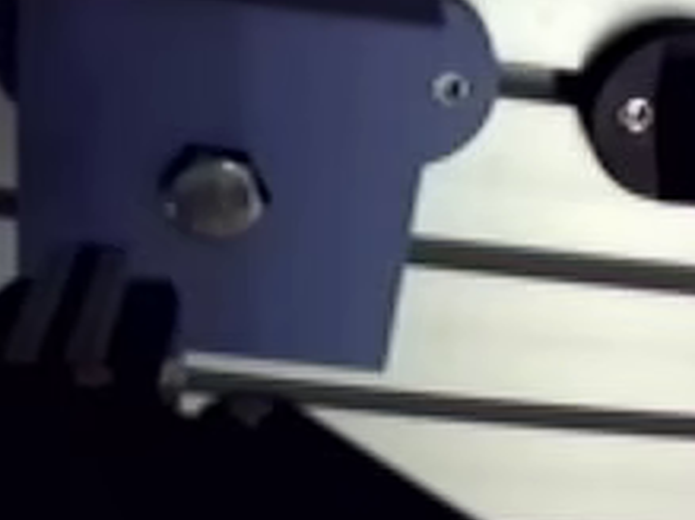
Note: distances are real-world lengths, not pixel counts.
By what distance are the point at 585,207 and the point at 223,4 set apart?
0.436ft

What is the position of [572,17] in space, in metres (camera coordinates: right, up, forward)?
(0.053, 0.056, 0.277)

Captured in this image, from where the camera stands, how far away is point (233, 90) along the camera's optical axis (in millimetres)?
211

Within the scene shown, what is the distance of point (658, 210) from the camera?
306 mm

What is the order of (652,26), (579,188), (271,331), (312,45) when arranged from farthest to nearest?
(579,188), (652,26), (271,331), (312,45)

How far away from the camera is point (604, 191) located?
0.990 ft

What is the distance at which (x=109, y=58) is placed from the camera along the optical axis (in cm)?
20.8

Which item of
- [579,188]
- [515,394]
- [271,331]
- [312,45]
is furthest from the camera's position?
[515,394]

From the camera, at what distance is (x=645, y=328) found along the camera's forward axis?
0.325 metres

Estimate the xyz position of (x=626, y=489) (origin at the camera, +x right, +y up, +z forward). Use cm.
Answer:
(8.4, -7.0, 35.8)

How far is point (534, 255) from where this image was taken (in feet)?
1.045

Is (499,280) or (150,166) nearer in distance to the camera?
(150,166)

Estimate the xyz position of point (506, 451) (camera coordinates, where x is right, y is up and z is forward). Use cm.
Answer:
(4.6, -5.6, 34.9)

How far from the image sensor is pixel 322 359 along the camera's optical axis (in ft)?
0.793

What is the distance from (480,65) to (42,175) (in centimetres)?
10.7

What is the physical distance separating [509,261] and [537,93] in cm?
4.8

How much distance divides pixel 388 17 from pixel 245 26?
0.025m

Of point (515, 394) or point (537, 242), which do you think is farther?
point (515, 394)

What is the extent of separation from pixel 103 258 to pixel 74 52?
0.053 meters

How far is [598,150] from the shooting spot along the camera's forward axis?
0.285 metres

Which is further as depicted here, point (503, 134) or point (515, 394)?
point (515, 394)

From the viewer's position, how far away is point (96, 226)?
22.5 centimetres
